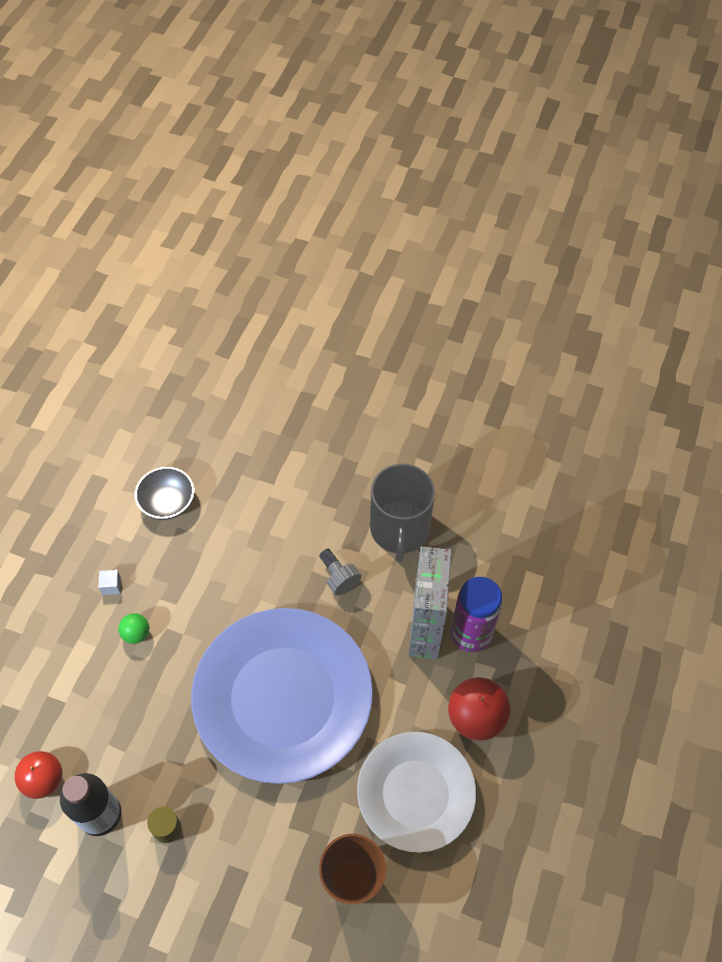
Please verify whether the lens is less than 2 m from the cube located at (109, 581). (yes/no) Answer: yes
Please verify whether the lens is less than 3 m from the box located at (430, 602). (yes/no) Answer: yes
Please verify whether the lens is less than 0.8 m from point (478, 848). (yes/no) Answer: no
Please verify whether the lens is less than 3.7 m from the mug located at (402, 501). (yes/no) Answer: yes
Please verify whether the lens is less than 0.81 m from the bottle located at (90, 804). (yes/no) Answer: no
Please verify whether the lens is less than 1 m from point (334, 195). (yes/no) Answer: no
